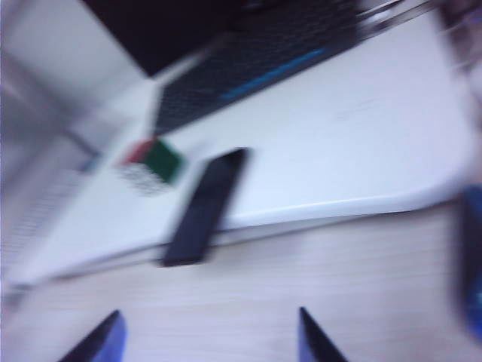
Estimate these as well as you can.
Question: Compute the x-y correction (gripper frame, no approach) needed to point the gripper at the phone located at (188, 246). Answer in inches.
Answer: Move 1.9 in to the left and 5.7 in down.

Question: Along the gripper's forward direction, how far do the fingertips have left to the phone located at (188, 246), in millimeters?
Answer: About 182 mm, forward only.

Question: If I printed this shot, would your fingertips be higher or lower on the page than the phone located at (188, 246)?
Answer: The fingertips are lower in the shot.

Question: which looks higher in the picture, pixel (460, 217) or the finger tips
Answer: Pixel (460, 217) is higher in the picture.

